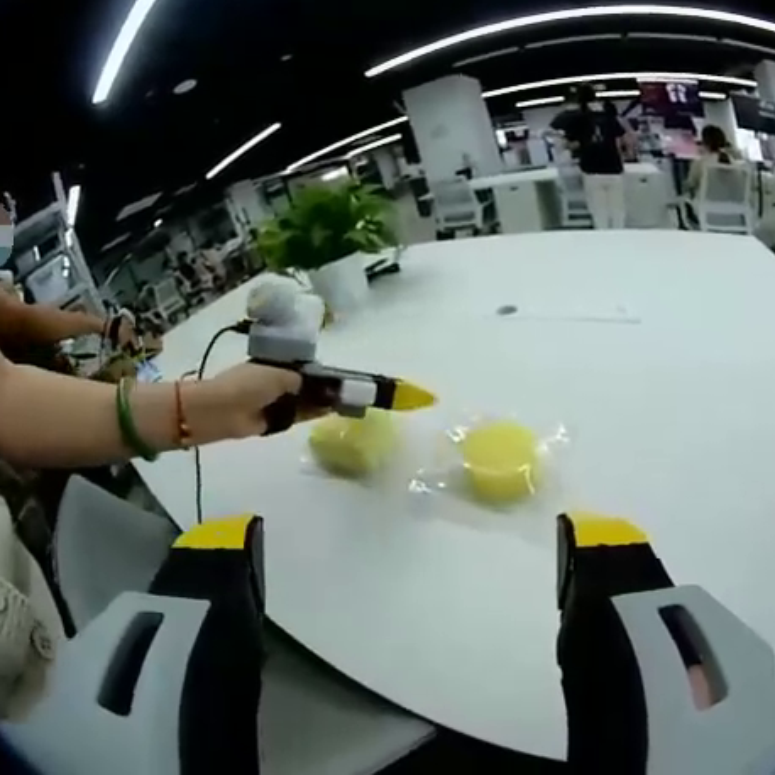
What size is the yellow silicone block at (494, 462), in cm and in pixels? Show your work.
Actual size ≈ 6.6 cm
Endpoints: (464, 466), (537, 457)
Apparent size = √((537 - 464)² + (466 - 457)²) = 74 px
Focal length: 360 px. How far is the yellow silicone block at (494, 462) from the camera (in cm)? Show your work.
Distance = focal length × actual size / apparent size = 360 × 6.6 / 74 = 32.1 cm
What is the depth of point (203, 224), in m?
4.57
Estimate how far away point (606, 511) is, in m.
0.26
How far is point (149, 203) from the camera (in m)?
4.01
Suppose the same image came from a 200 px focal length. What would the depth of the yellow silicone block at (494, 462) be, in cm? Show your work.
Distance = focal length × actual size / apparent size = 200 × 6.6 / 74 = 17.8 cm
